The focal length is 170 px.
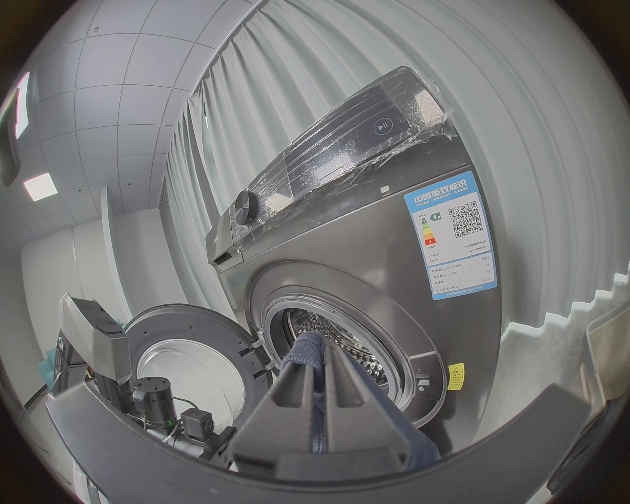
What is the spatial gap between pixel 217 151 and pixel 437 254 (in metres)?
1.618

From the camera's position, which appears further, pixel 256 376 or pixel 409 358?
pixel 256 376

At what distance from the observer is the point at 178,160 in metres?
1.633

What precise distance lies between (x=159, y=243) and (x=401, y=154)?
4293 mm

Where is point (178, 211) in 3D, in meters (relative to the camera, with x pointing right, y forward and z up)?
(-1.945, 1.997, 0.582)

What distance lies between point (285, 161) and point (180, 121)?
2578mm

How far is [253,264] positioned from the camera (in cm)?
31.7

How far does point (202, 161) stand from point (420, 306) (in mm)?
1912

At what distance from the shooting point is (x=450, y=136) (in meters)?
0.101

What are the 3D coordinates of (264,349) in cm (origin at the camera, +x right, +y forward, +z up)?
(-14.0, 42.4, -27.2)

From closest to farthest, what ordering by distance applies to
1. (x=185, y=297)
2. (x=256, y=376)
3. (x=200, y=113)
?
1. (x=256, y=376)
2. (x=200, y=113)
3. (x=185, y=297)

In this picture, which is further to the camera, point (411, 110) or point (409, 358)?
point (409, 358)

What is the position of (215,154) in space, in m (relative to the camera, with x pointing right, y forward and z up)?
(-0.844, 1.189, 0.819)

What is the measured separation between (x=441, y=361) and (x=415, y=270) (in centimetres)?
12.6

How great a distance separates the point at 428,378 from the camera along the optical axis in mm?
173

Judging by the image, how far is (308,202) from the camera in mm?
202

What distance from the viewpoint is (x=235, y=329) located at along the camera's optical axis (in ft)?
1.268

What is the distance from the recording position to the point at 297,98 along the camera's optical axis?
0.744 m

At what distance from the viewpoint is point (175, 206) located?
6.757ft

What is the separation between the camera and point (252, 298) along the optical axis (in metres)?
0.383

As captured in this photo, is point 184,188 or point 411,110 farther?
point 184,188

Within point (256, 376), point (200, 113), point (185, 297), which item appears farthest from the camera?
point (185, 297)

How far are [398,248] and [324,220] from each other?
0.089 metres
